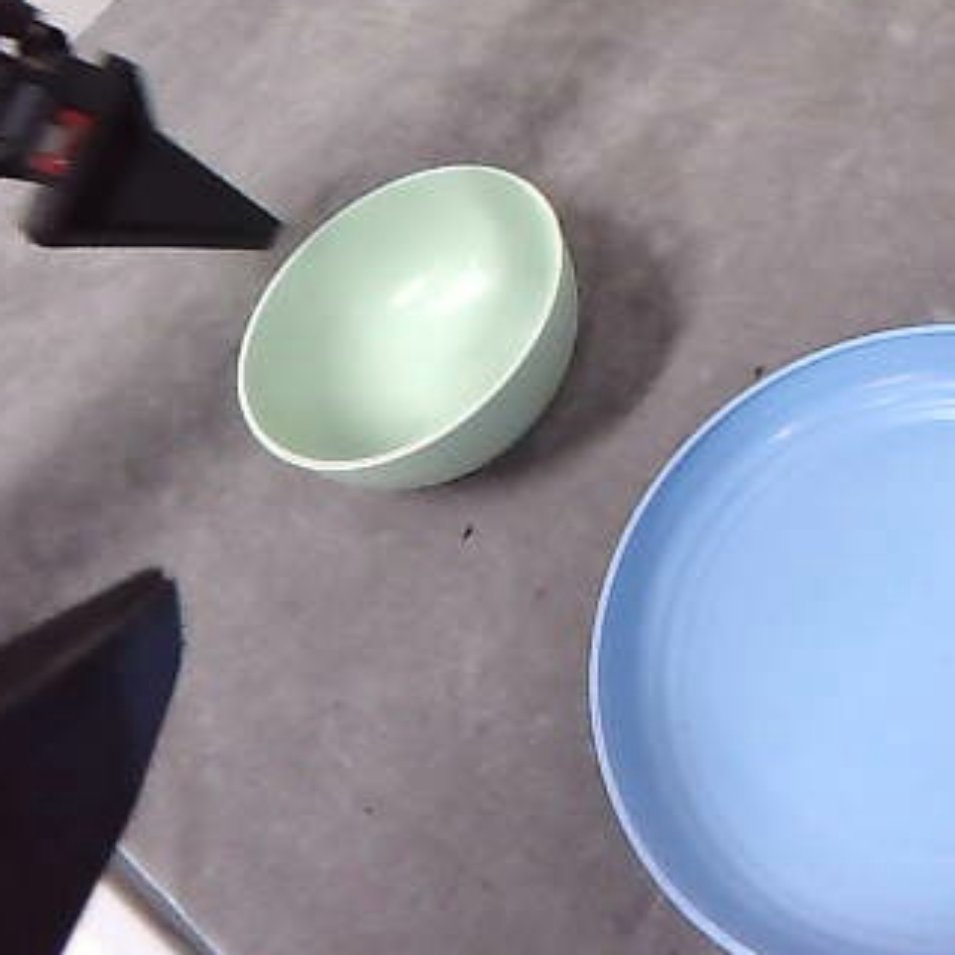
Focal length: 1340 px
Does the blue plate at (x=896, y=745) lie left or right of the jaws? For the blue plate at (x=896, y=745), it's right.
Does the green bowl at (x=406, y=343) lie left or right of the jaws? For the green bowl at (x=406, y=343), it's left.
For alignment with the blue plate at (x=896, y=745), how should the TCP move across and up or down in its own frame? It's 6.3 centimetres to the right and 18.6 centimetres down in the gripper's frame.
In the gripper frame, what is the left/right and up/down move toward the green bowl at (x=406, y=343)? The in-plane displacement from the gripper axis to the green bowl at (x=406, y=343) amounts to 11.0 centimetres to the left and 15.0 centimetres down.
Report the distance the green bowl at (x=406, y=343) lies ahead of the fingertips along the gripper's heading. Roughly 40.5 centimetres ahead of the tips.
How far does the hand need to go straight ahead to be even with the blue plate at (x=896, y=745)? Something like 20.3 centimetres.
